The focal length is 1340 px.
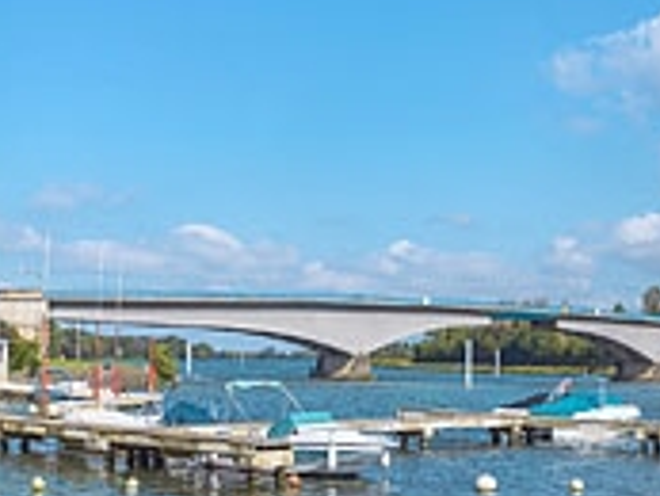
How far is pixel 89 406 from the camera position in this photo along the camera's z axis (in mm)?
43222

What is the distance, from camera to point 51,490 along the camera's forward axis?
29.2 metres

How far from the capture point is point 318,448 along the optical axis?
109ft

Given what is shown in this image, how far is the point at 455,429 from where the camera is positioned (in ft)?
162

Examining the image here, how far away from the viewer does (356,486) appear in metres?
32.4

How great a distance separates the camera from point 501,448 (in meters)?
45.3

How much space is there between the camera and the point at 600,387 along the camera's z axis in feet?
175
